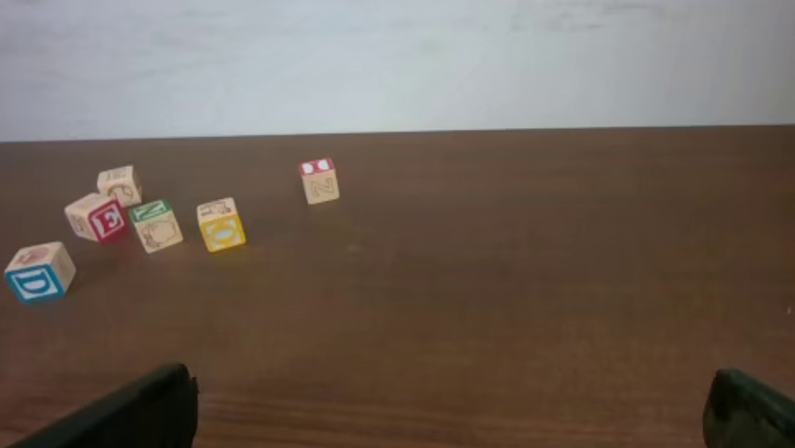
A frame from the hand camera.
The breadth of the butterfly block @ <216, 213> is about 1.3 in.
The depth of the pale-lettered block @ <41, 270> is 15.3 in.
